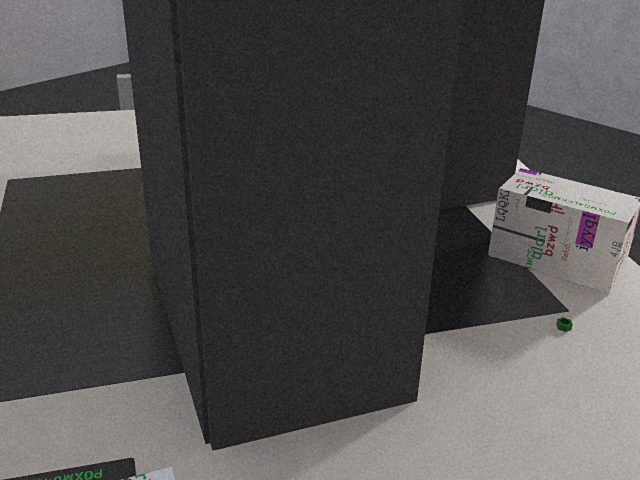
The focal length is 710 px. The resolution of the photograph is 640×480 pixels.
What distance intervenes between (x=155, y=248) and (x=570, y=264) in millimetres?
418

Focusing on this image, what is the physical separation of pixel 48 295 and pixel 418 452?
1.285 feet

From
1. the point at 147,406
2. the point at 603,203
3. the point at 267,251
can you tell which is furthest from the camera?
the point at 603,203

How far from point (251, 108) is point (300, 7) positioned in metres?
0.06

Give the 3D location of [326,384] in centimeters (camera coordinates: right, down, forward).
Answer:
(0.5, 10.8, 53.4)

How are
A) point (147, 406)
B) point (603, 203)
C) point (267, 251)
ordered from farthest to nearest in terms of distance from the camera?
point (603, 203)
point (147, 406)
point (267, 251)

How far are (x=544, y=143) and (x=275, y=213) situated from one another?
3308 millimetres

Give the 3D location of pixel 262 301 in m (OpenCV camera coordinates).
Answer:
(-0.038, 0.041, 0.477)

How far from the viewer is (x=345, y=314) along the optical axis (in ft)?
1.67

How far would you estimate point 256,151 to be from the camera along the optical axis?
0.42 m

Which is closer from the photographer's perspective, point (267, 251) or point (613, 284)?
point (267, 251)

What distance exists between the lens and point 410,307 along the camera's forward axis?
0.53 meters

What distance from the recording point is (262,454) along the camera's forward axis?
20.72 inches

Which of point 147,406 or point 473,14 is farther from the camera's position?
point 473,14

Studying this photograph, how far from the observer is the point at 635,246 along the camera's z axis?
8.684ft

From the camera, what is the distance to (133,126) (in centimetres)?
110.0

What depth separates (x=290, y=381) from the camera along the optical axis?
52.1cm

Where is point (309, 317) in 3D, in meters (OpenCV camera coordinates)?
(-0.007, 0.054, 0.498)

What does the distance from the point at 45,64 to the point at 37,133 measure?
3.46m

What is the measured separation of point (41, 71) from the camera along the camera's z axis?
4.19 meters

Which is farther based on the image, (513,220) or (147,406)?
(513,220)

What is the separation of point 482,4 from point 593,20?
322.0 centimetres

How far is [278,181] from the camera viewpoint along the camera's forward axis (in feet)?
1.44
